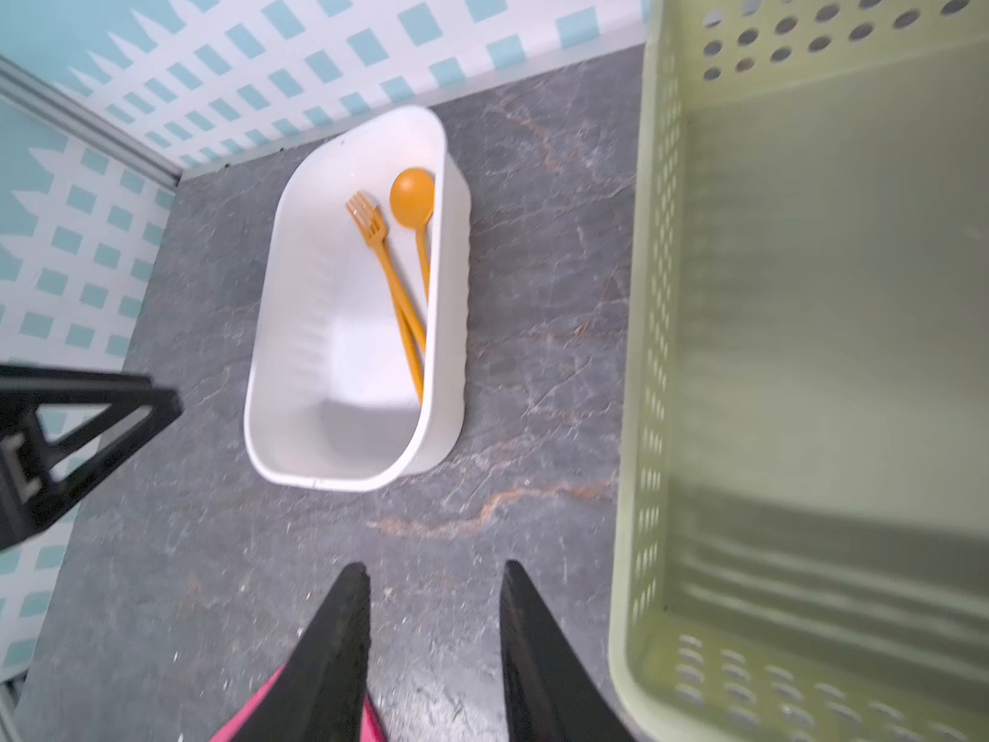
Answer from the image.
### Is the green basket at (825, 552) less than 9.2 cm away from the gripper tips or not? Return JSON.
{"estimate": false}

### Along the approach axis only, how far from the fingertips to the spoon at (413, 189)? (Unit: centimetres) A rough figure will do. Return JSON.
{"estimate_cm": 30}

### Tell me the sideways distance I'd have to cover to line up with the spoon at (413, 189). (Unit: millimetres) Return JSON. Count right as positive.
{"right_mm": -12}

